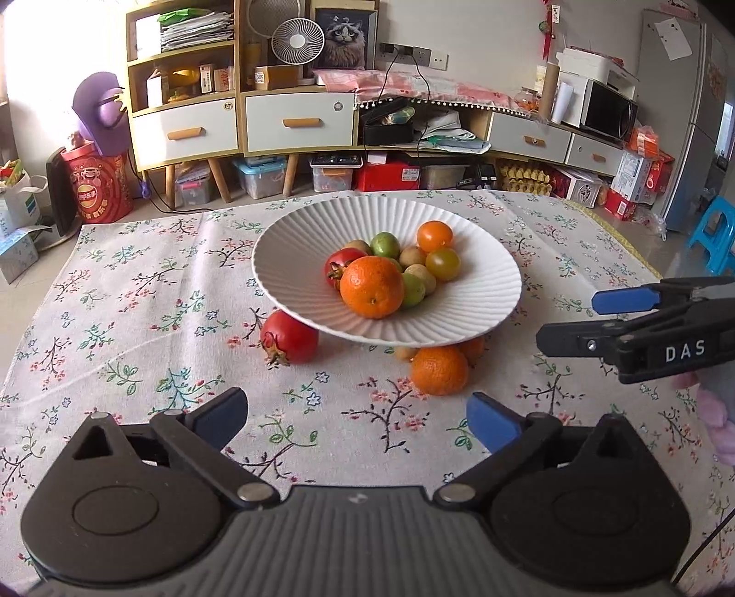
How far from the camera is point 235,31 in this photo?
725 millimetres

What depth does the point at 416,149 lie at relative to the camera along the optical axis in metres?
1.132

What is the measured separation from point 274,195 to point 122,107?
68.3cm

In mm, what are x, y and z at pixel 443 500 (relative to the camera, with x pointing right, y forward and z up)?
(17, 58, -36)

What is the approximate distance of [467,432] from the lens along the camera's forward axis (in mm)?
198

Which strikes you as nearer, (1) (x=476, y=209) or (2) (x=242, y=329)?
(2) (x=242, y=329)

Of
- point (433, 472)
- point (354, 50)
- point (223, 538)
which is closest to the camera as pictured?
point (223, 538)

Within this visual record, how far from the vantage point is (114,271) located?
296 millimetres

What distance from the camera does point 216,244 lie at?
12.90 inches

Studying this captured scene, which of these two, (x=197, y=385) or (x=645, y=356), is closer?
(x=645, y=356)

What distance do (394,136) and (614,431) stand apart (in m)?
1.211

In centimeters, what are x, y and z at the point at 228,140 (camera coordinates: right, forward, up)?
(-42.3, 97.2, 57.6)

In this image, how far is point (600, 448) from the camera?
6.6 centimetres

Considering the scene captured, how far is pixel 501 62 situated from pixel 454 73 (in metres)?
0.259

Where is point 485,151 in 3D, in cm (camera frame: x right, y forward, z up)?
(48.4, 112.2, 61.3)

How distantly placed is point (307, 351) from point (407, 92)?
3.698ft

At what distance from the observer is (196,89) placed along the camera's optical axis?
92.1 cm

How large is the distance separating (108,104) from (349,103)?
850 millimetres

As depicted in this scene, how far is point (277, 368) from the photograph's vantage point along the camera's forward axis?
22.7 cm

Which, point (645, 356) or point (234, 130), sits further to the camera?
point (234, 130)

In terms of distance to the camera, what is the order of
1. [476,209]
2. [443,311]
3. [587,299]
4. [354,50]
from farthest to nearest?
[354,50]
[476,209]
[587,299]
[443,311]

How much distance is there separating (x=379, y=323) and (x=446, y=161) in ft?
3.996

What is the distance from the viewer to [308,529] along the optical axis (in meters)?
0.050
